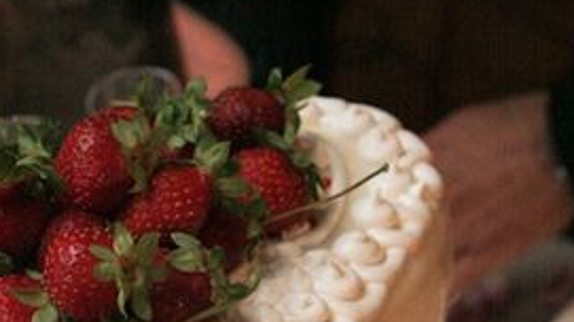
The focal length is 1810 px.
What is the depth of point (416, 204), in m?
0.62
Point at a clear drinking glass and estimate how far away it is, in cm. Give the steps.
Position in the image: (130, 83)
Opposite edges: (85, 94), (176, 77)
Size in the image = sqrt((176 - 85)^2 + (94 - 77)^2) = 93 px
True size: about 5.1 cm
Distance from the camera = focal length * true size / size in the image = 1810 * 5.1 / 93 = 99.3 cm
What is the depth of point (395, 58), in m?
0.96
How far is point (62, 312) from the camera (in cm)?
54.7
